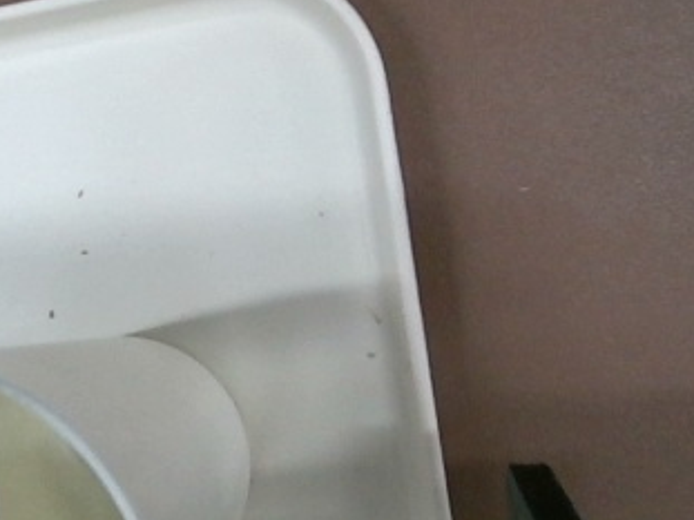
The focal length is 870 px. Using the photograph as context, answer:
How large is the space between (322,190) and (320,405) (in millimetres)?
49

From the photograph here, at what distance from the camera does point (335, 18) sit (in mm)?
187

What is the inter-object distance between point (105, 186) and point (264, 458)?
0.242 ft

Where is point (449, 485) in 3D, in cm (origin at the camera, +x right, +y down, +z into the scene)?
(2.3, 5.0, 20.0)

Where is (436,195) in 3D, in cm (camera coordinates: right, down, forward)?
(2.0, -1.5, 19.5)

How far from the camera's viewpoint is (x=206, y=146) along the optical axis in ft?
0.654

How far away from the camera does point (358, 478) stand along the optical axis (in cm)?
20.1

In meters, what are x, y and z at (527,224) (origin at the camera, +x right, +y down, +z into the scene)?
(0.040, -0.008, 0.193)

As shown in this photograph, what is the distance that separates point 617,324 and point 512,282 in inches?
0.94

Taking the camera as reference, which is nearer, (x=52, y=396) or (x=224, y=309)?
(x=52, y=396)

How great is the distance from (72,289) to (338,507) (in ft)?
0.265

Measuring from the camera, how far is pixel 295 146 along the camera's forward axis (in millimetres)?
196

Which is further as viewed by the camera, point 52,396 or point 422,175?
point 422,175

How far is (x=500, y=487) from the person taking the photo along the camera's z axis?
0.651 ft

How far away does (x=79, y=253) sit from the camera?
0.207 m

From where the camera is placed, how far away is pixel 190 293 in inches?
7.99

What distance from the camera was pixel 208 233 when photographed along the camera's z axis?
0.201 m

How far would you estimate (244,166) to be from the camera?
198 mm

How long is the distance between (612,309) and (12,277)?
141 millimetres

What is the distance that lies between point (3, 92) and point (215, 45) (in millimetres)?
56
